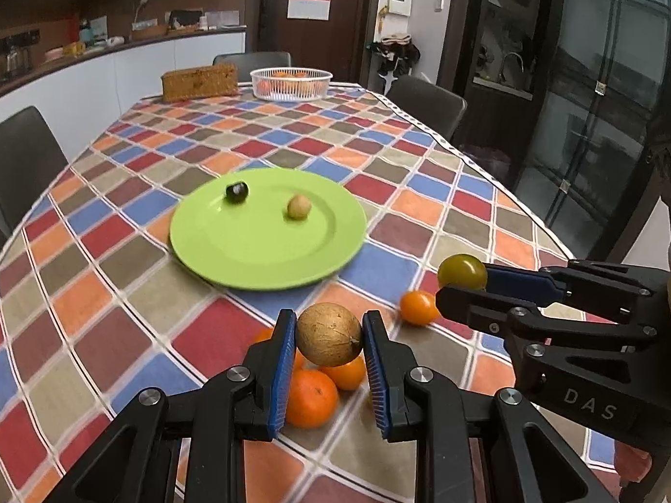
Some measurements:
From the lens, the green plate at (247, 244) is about 31cm away.
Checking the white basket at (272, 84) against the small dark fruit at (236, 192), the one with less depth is the small dark fruit.
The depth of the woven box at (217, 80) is 80cm.
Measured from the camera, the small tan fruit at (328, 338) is 10cm away.
